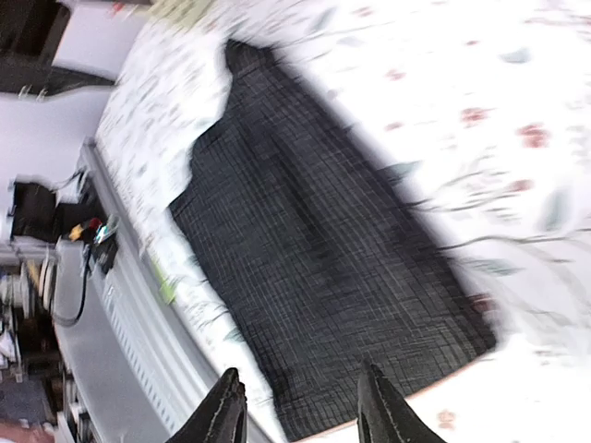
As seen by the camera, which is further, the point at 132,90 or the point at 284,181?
the point at 132,90

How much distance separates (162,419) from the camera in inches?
12.43

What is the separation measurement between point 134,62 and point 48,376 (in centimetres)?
296.7

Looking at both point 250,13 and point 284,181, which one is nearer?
point 284,181

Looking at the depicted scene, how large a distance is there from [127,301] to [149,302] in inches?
2.32

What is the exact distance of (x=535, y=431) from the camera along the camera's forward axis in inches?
4.49

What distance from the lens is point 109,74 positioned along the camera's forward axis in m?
0.482

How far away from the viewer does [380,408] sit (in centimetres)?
6.9

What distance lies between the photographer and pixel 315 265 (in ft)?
0.639

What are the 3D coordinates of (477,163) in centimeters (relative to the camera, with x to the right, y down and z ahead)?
(9.8, -3.0, 15.0)

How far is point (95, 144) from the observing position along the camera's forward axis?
502mm

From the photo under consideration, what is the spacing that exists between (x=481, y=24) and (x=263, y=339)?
260mm

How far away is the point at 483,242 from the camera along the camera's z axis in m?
0.147

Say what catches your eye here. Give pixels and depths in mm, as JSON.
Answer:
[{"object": "black underwear", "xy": [333, 249], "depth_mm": 187}]

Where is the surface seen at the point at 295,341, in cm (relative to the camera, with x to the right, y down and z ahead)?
(-0.1, 8.2, 20.0)

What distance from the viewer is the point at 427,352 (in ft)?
0.480

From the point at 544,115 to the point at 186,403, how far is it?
39.1cm

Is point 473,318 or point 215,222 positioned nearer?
point 473,318
